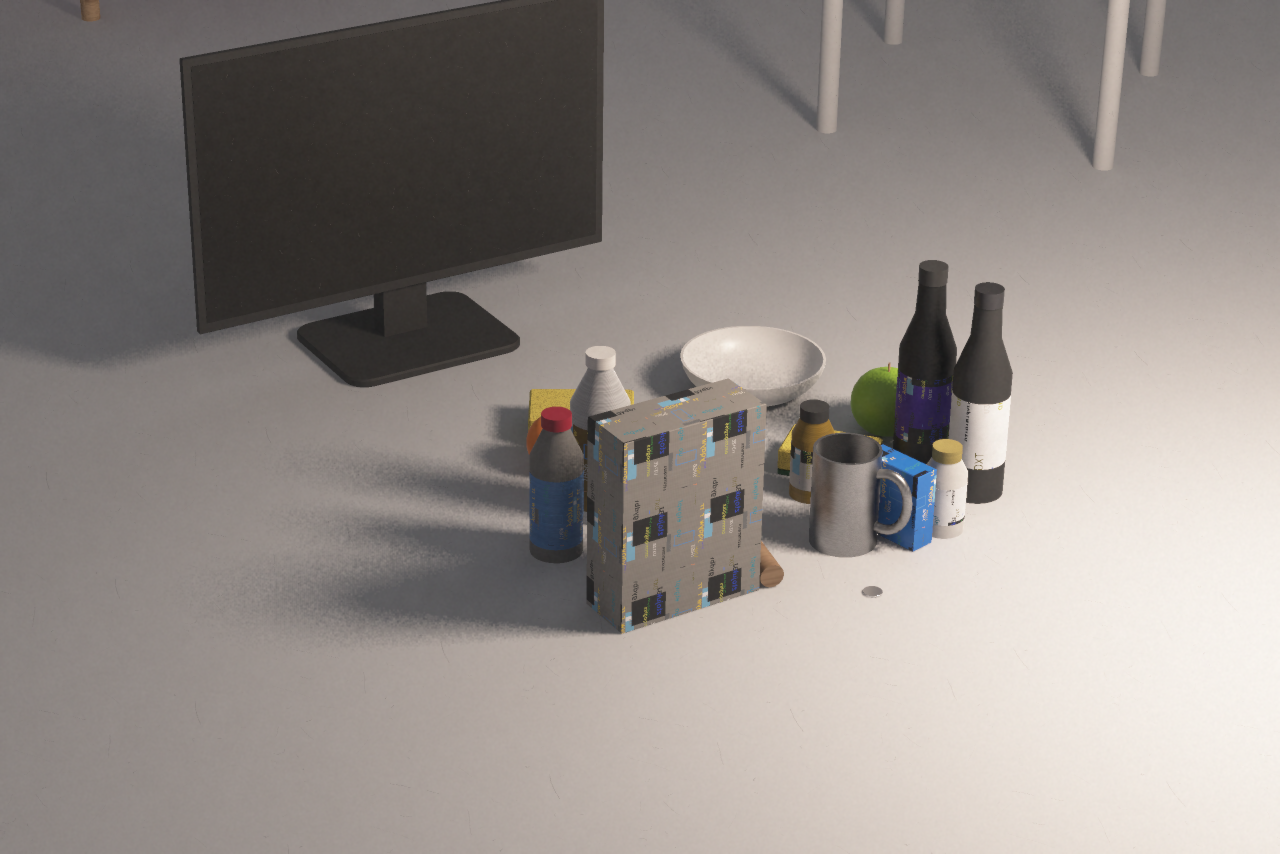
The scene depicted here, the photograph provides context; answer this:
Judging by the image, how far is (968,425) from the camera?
2848mm

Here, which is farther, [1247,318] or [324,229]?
[1247,318]

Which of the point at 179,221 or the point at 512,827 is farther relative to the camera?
the point at 179,221

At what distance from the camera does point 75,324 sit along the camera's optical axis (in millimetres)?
3234

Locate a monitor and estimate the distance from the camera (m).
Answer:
[393, 175], 3.099 m

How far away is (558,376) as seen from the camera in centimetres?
313.3

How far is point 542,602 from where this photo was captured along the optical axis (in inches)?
106.23

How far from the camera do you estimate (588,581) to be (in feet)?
8.80

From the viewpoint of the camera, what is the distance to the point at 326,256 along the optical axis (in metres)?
3.10

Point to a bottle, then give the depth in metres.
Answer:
[949, 488], 2.793 metres

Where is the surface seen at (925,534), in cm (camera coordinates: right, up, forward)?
(28.6, -10.8, 279.9)

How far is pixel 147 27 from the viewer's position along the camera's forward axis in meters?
4.14

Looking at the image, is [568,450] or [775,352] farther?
[775,352]

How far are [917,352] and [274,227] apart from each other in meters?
0.72

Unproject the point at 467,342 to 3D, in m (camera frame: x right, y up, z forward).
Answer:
(-0.197, 0.096, 3.184)

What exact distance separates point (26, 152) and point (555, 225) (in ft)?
2.81

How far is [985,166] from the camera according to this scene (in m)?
3.71

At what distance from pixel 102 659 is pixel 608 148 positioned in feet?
4.49

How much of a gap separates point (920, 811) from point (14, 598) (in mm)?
908
